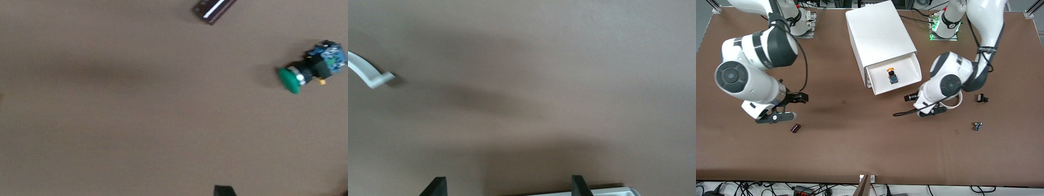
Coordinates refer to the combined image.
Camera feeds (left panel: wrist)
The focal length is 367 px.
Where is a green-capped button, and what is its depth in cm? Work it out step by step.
Location: (310, 68)
Endpoints: (285, 85), (342, 49)
Size in the image = sqrt((342 - 285)^2 + (85 - 49)^2) = 67 px
Physical size ≈ 8.3 cm
Distance from the camera = focal length * physical size / size in the image = 367 * 8.3 / 67 = 45.5 cm
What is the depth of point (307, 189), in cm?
54.1
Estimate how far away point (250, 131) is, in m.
0.512
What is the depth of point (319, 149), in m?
0.523
